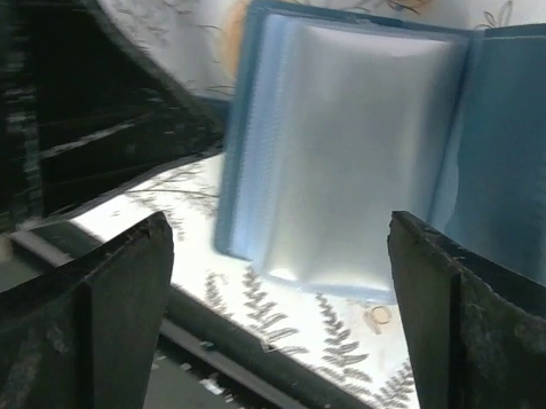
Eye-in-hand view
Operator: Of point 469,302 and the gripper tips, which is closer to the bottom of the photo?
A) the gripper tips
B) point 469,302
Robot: B)
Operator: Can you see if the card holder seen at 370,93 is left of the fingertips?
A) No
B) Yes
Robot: A)
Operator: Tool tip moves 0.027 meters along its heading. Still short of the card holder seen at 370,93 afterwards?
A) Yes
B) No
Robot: A)
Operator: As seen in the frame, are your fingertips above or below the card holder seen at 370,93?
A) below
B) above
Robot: A)
